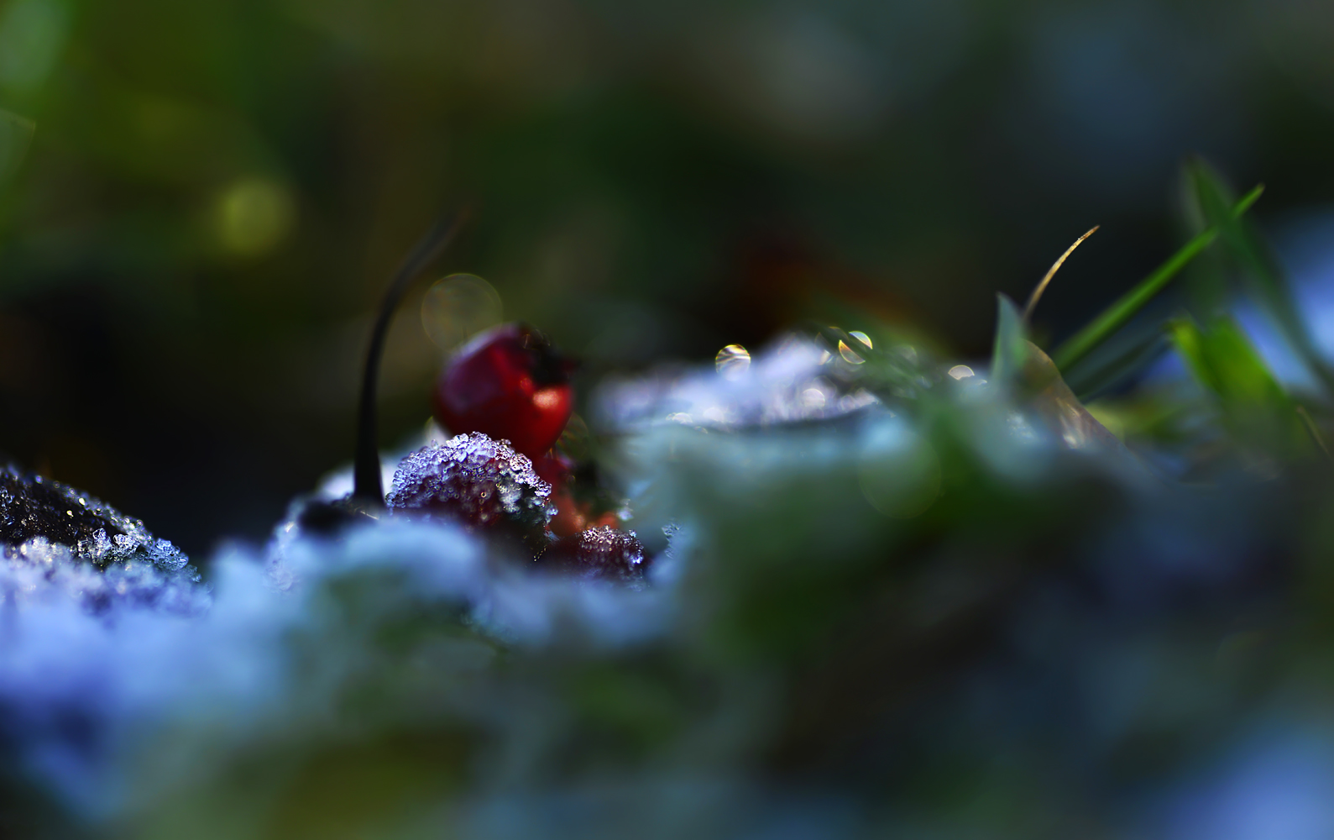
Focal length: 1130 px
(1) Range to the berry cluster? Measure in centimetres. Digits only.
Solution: 5.7
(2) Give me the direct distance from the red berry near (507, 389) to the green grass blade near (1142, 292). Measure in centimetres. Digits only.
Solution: 3.6
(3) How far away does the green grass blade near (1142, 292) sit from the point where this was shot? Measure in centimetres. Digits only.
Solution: 6.3
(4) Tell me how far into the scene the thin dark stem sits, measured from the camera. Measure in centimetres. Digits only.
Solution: 6.5
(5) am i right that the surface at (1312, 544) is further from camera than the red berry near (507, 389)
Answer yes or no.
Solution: no
